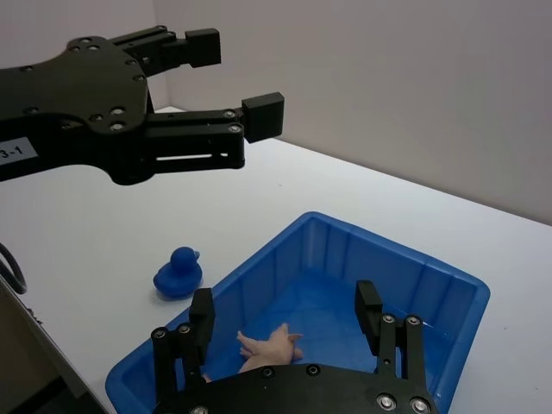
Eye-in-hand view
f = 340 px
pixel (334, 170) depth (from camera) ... 22.7 inches.
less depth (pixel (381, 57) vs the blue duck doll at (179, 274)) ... The blue duck doll at (179, 274).
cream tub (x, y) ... Cream tub not visible.
